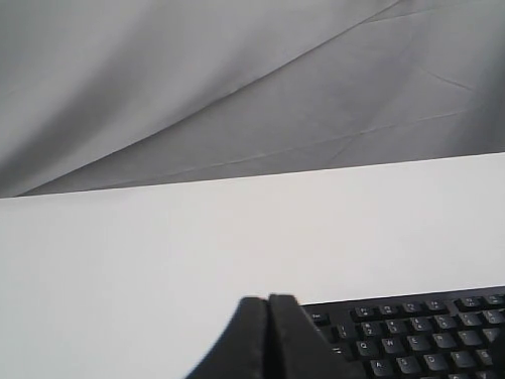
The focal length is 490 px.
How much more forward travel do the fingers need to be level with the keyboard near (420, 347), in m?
roughly 0.196 m
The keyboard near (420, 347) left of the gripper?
no
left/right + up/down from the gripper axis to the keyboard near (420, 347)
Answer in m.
right by 0.109 m, then down by 0.135 m
